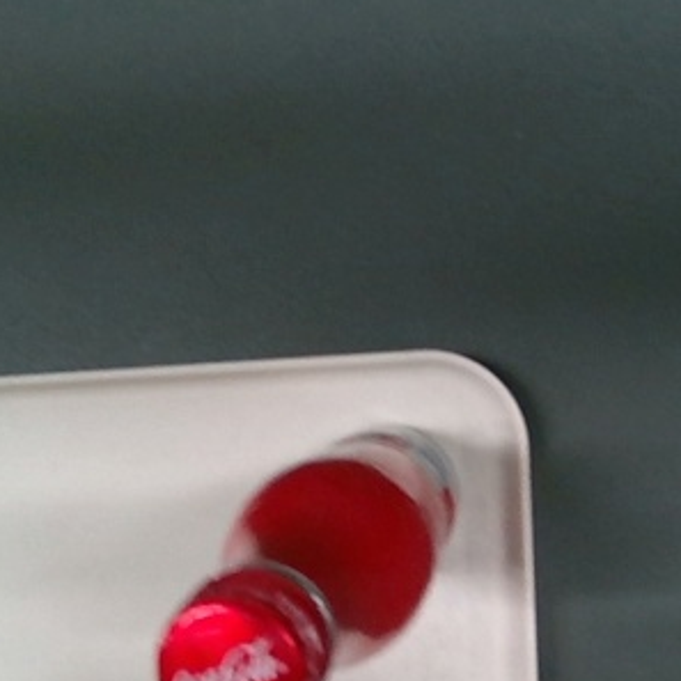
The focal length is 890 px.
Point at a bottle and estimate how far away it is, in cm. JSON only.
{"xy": [335, 542], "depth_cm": 19.7}
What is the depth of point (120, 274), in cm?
32.5
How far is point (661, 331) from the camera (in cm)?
31.0
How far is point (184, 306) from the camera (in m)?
0.325
